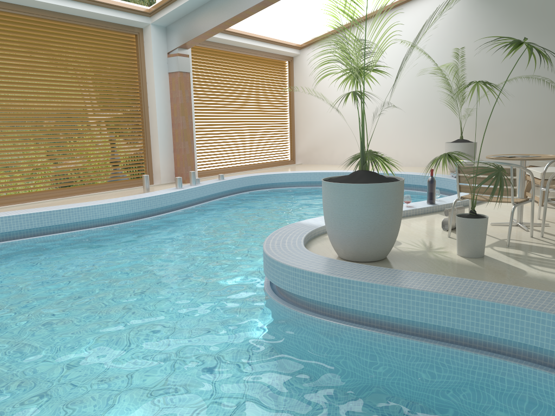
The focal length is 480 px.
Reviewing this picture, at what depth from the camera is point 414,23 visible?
11.5 metres

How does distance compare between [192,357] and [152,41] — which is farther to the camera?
[152,41]

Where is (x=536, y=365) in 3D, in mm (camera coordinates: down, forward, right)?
(864, 2637, 1423)

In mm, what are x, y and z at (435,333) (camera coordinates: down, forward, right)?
(791, 3015, 991)

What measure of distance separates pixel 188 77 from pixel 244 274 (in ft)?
20.4

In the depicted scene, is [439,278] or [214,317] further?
[214,317]

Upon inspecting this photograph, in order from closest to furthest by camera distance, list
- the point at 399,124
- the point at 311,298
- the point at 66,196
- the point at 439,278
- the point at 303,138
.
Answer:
the point at 439,278
the point at 311,298
the point at 66,196
the point at 399,124
the point at 303,138

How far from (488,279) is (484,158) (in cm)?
861

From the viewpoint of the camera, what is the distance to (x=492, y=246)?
419cm

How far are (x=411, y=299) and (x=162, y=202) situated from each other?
17.8ft

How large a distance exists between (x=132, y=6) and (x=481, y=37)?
7473 millimetres

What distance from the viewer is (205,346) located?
2994 millimetres

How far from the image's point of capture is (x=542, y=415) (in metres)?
2.20

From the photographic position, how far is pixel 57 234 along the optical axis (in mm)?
6391

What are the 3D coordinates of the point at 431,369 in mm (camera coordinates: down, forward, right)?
(887, 2644, 845)

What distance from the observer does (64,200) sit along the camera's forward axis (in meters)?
7.79

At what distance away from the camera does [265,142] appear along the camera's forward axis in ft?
43.2

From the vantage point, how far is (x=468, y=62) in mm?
10983

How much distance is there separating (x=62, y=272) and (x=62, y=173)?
421 centimetres

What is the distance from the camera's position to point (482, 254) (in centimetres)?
386

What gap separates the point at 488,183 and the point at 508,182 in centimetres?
17

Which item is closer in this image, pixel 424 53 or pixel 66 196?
pixel 66 196

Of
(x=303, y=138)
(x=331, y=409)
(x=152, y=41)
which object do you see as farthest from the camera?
(x=303, y=138)
